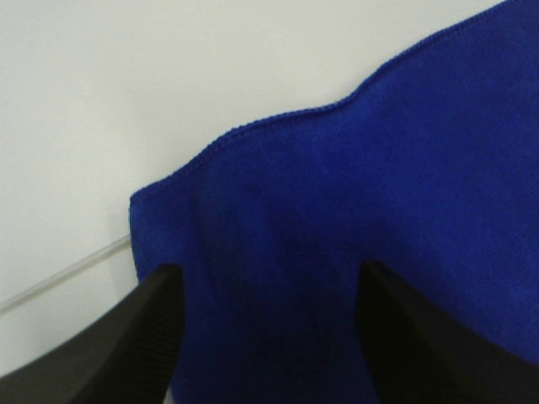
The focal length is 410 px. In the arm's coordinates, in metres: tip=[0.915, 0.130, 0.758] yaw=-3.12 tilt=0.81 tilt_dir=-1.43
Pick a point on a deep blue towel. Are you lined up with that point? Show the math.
Deep blue towel: at (413, 174)
Going straight down, the gripper lands at: (275, 307)
Gap right in the image ≈ 0.054 m
Gap up in the image ≈ 0.051 m
Image right, in the arm's axes = (cos(yaw), sin(yaw)) = (cos(-3.12), sin(-3.12)) = (-1.000, -0.022)
Image up, in the arm's axes = (-sin(yaw), cos(yaw)) = (0.022, -1.000)
Move = gap right × image right + gap up × image up = 0.054 × (-1.000, -0.022) + 0.051 × (0.022, -1.000) = (-0.053, -0.052) m
Goal = tip + move = (0.915, 0.130) + (-0.053, -0.052) = (0.862, 0.078) m
Distance to move = √((-0.053)² + (-0.052)²) = 0.074 m
Lined up (within 0.02 m)? 0.074 ≥ 0.02, so no
